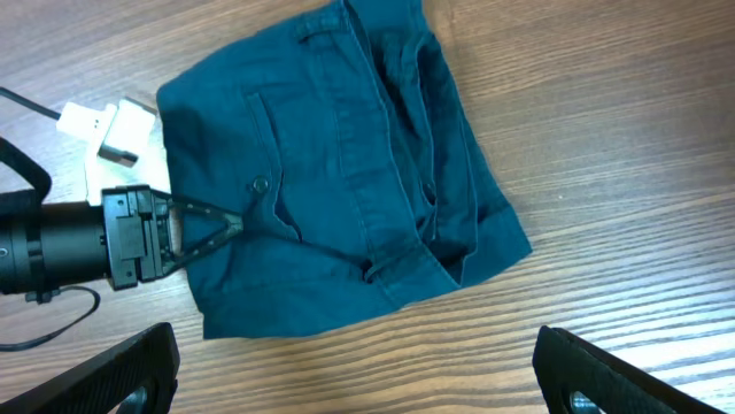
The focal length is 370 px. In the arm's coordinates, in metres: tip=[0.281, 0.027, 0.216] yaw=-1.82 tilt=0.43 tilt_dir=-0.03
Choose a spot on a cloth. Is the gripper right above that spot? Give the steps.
Cloth: at (319, 139)
Where the gripper would land: (391, 245)
Offset right in the picture ≈ -0.063 m
Offset up in the picture ≈ 0.091 m
Picture right, in the arm's axes = (cos(yaw), sin(yaw)) = (cos(-1.82), sin(-1.82)) = (-0.247, -0.969)
Picture up, in the arm's axes = (-sin(yaw), cos(yaw)) = (0.969, -0.247)
Move = offset right × picture right + offset up × picture up = -0.063 × (-0.247, -0.969) + 0.091 × (0.969, -0.247) = (0.104, 0.039) m
New position = tip + move = (0.281, 0.027) + (0.104, 0.039) = (0.385, 0.066) m
Length of the move = √(0.104² + 0.039²) = 0.111 m
Lined up (within 0.02 m)? 0.111 ≥ 0.02, so no
